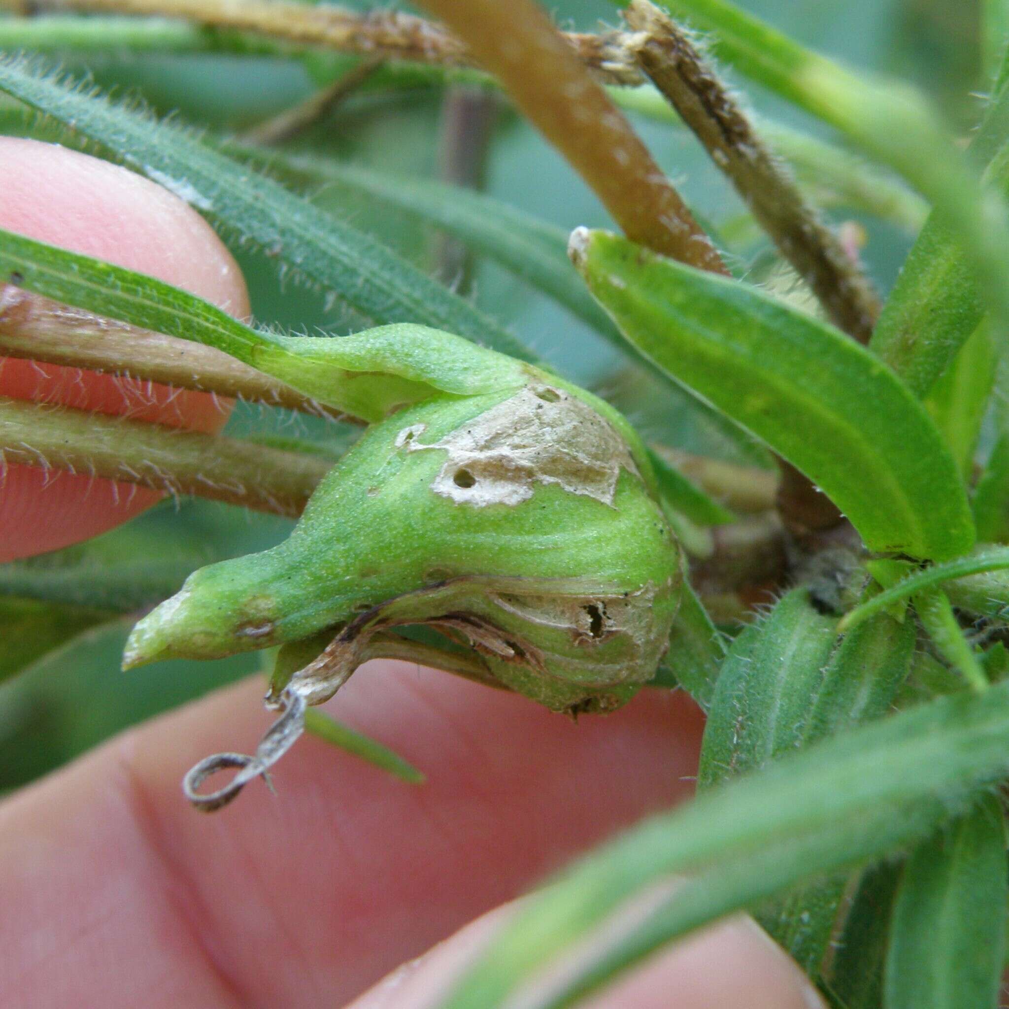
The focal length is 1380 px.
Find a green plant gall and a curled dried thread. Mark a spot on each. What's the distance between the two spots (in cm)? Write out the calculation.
Green plant gall: at (455, 557), depth ≈ 5.0 cm
Curled dried thread: at (245, 762), depth ≈ 4.9 cm
Offset across the image ≈ 1.0 cm
Depth offset = 5.0 - 4.9 = 0.1 cm
Distance = √(offset across the image² + depth offset²) = √(1.0² + 0.1²) = 1.0 cm
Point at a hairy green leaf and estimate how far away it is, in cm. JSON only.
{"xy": [790, 392], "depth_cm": 4.5}
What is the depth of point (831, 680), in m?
0.051
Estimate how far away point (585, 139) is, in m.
0.045
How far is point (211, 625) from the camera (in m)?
0.049
